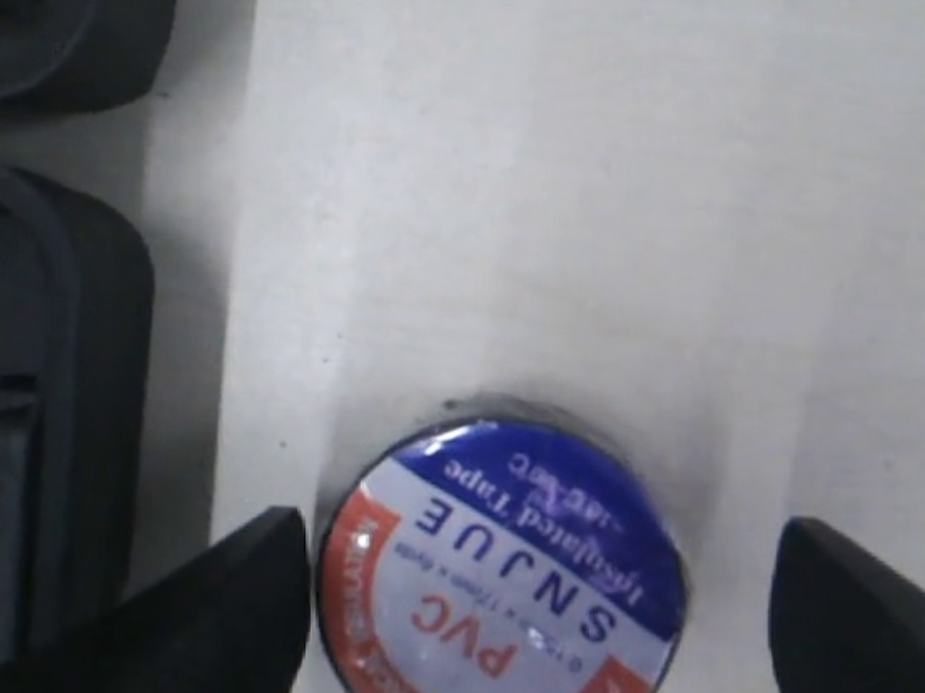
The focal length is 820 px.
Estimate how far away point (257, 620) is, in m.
0.100
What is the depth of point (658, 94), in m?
0.123
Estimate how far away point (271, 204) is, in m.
0.127
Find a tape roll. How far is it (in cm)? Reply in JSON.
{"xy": [500, 598], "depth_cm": 11.7}
